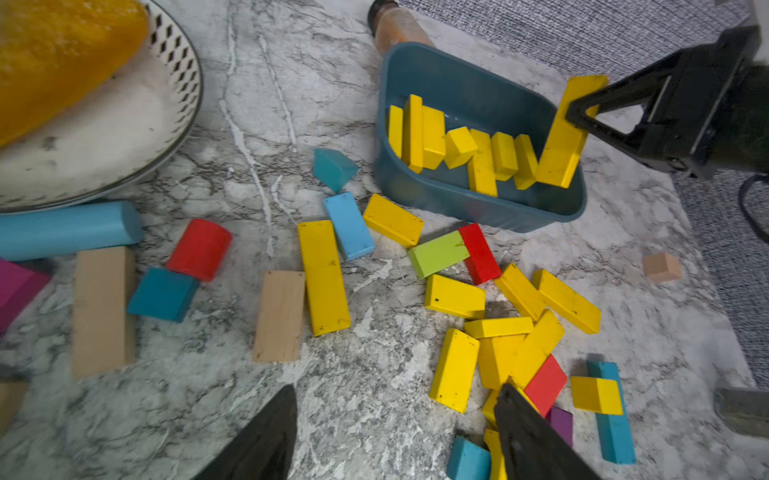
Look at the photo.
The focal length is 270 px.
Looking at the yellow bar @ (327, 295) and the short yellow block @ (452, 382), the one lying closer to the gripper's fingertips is the yellow bar.
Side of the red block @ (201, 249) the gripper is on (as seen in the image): right
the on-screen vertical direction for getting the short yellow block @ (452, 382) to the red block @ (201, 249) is up
